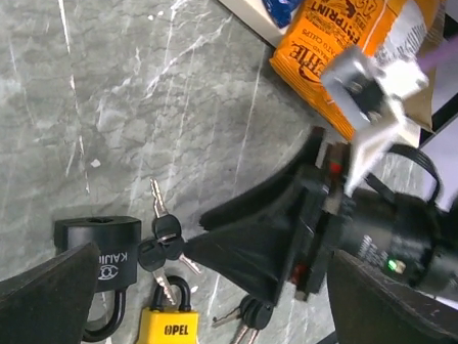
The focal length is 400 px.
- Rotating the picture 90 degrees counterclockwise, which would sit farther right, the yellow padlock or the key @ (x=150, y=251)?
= the yellow padlock
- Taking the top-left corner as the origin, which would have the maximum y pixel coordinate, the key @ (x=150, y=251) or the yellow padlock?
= the yellow padlock
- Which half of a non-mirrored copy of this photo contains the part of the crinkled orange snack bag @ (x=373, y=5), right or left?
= right
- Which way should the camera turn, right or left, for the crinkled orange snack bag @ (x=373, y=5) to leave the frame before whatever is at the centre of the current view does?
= left
